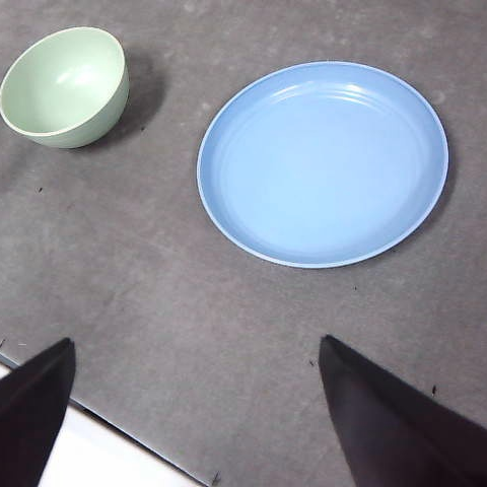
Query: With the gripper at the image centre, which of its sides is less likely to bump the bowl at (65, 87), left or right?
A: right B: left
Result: A: right
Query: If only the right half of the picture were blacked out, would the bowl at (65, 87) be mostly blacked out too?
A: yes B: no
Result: B: no
